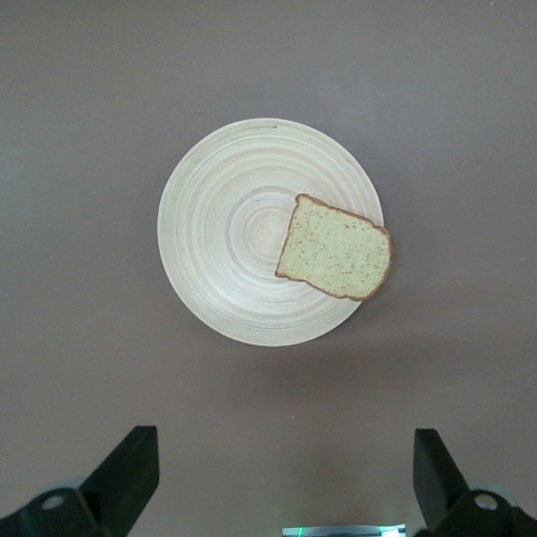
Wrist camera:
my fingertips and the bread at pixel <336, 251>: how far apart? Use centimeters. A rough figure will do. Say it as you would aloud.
forty centimetres
